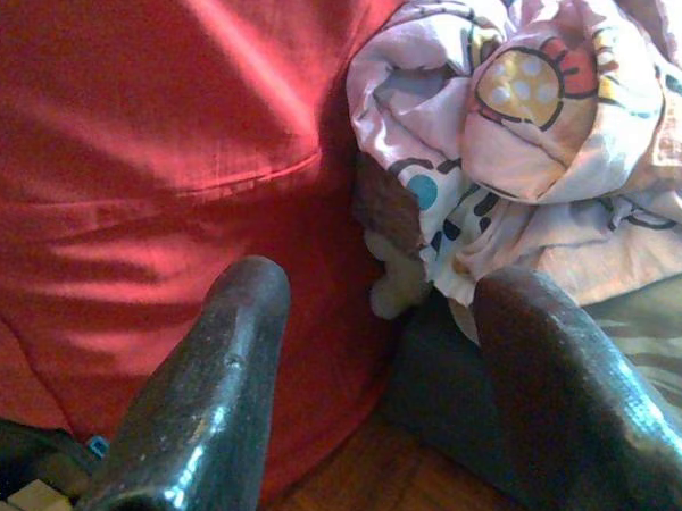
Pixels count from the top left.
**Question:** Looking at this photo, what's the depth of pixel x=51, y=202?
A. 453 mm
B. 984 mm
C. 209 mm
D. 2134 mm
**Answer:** C. 209 mm

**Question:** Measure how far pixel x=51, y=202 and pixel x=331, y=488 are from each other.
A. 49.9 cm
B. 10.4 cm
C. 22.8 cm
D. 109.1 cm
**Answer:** A. 49.9 cm

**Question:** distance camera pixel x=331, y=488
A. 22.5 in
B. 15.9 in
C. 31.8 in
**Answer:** A. 22.5 in

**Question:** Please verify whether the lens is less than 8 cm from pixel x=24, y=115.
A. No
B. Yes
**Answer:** A. No

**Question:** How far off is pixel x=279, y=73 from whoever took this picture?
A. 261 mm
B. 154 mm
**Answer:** A. 261 mm

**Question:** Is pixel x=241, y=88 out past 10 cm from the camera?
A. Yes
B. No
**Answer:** A. Yes

